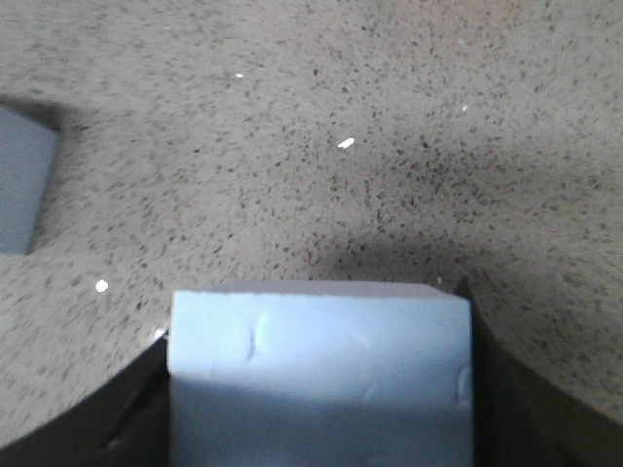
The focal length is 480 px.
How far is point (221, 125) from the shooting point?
8.82 inches

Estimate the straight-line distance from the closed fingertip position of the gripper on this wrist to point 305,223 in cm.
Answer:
10.0

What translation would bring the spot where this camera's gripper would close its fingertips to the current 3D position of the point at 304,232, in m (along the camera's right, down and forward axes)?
(-0.005, -0.028, 0.094)

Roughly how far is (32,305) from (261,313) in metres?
0.177

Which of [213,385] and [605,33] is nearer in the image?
[213,385]

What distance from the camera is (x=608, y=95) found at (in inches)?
7.92

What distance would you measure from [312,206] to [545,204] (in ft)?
0.316

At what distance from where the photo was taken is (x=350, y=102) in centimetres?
21.7

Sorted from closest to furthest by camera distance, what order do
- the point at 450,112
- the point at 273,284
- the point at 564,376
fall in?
the point at 273,284 < the point at 564,376 < the point at 450,112

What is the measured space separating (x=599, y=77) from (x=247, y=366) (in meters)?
0.195

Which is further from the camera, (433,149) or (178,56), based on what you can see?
(178,56)

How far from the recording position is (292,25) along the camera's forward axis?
0.227m

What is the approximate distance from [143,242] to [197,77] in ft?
0.270

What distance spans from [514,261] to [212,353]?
0.146 metres

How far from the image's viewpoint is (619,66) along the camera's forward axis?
20.2 centimetres

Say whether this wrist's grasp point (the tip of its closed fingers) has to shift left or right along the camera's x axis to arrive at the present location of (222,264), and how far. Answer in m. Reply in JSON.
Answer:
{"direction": "left", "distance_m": 0.041}

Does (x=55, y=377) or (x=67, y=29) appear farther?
(x=67, y=29)

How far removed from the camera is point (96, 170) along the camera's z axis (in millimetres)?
230

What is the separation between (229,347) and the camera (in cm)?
9.3

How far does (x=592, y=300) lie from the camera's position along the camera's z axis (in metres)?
0.191

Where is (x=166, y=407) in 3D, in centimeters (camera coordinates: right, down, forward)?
(-2.6, 3.4, 9.0)

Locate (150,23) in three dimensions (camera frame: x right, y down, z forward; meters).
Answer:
(-0.078, -0.098, 0.238)

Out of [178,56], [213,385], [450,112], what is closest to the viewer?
[213,385]

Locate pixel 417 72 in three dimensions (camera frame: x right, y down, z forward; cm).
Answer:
(4.8, -6.7, 21.5)

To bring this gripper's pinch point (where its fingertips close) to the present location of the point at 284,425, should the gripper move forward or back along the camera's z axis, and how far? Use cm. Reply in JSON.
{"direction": "back", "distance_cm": 2.6}

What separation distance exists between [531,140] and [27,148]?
0.724 feet

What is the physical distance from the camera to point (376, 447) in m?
0.090
